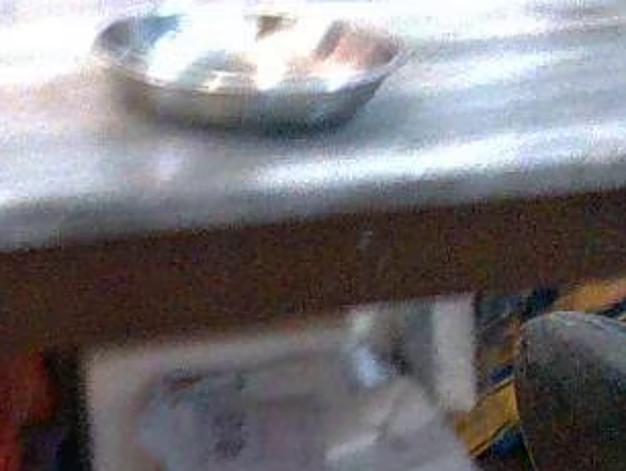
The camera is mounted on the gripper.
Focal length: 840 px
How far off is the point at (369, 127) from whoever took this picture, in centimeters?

42.7 cm

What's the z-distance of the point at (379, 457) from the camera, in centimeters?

87.3 cm

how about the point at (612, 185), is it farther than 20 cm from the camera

yes

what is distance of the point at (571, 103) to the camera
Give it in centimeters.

48.5 cm

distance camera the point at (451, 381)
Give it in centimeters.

100.6 cm

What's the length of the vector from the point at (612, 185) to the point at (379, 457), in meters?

0.510 m

